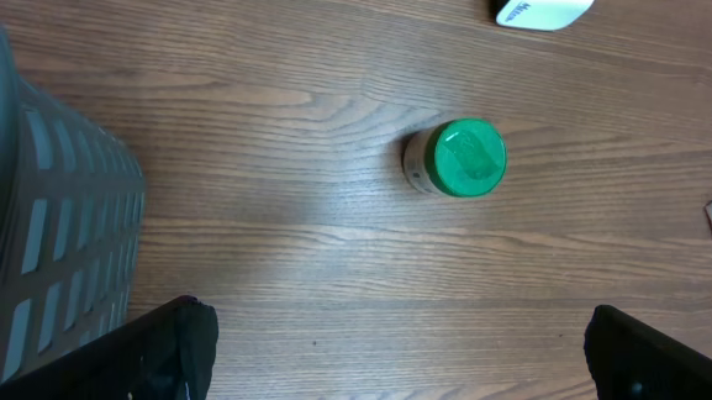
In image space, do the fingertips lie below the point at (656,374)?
no

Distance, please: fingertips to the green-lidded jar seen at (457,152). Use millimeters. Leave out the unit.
238

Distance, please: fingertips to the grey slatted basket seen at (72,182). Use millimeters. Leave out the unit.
166

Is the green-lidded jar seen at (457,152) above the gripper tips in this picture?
yes

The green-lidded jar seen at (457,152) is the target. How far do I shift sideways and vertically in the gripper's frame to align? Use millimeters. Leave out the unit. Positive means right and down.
(49, 51)

